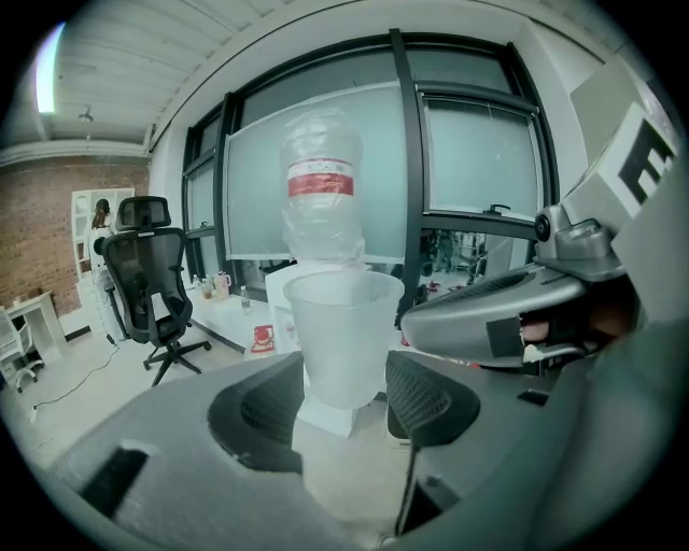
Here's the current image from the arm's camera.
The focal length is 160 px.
Find the depth of the surface at (370, 371). Roughly is fine.
~0.09 metres
I'd like the distance from the camera to the surface at (354, 198). Roughly is fine.
~0.47 metres
Does the surface at (198, 267) lie farther from the camera than the surface at (239, 213)? Answer yes or no.
yes
